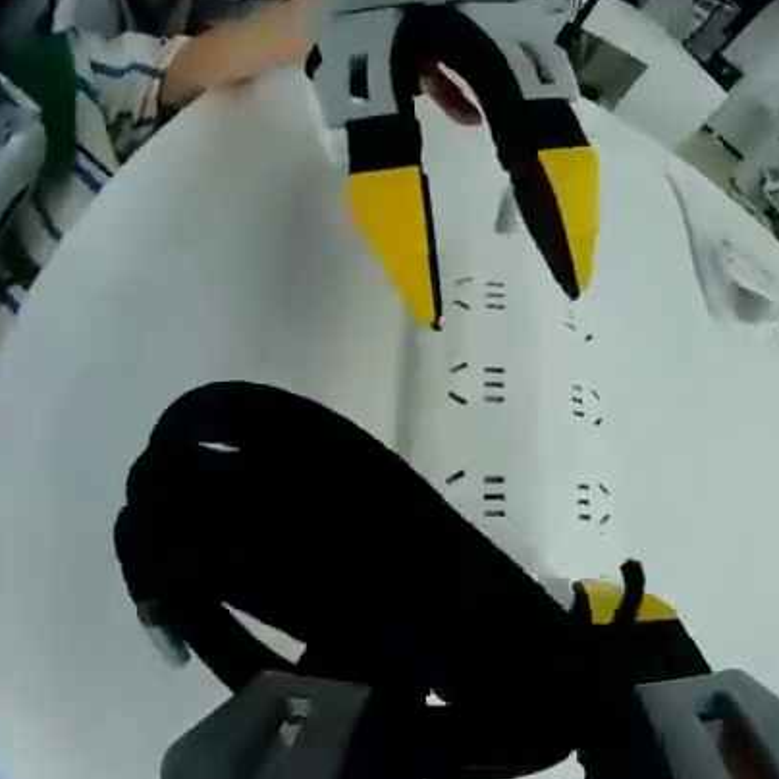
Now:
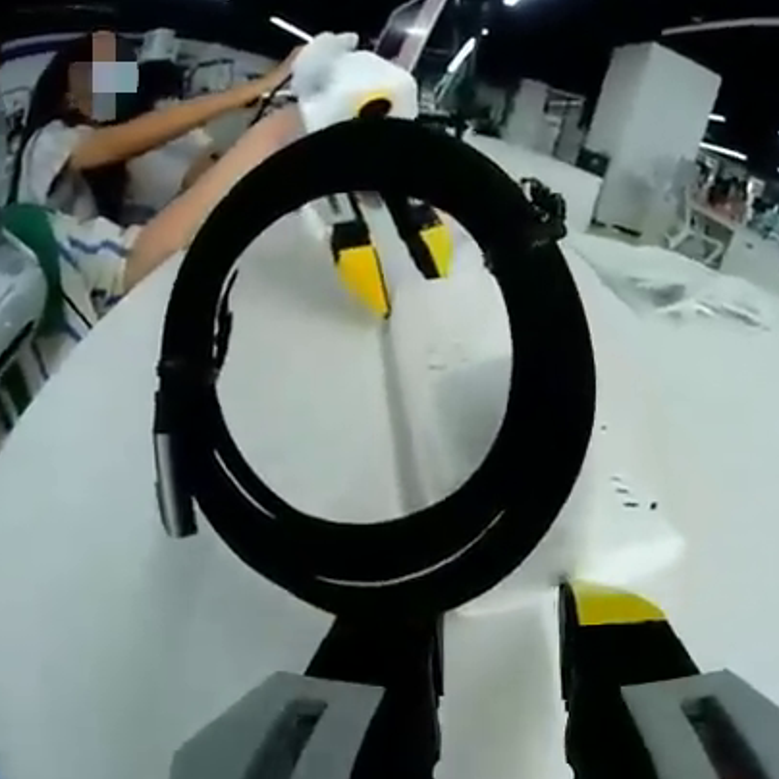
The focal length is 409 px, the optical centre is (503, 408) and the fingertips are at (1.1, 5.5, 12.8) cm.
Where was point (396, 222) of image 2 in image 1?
[493, 123]
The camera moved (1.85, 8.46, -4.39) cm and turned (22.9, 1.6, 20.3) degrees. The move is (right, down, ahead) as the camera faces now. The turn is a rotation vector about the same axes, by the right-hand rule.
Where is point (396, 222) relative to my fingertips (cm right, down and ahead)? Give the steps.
In image 1: (493, 123)
Lens distortion: large, but it has little effect on this depth
With the camera's turn undone = (493, 123) rotated by (-22.9, -1.6, -20.3) degrees = (427, 337)
Shift in y = 337 − 222 = 115 px
Pixels from centre = 337 − 408 = -71 px
Depth = (focal length × move down − pixels from centre × move ahead) / shift = (409 × 8.46 − (-71) × (-4.39)) / 115 = (3460.14 − 311.69) / 115 = 3148.45 / 115 = 27.4 cm
Right of the camera ≈ -7.9 cm
Down from the camera ≈ -13.8 cm
From the fingertips = (right, down, depth) − fingertips = (-7.9, -13.8, 27.4) − (1.1, 5.5, 12.8) = (-9.0, -19.3, 14.6) cm
If I closed now, would that point be between the fingertips? no
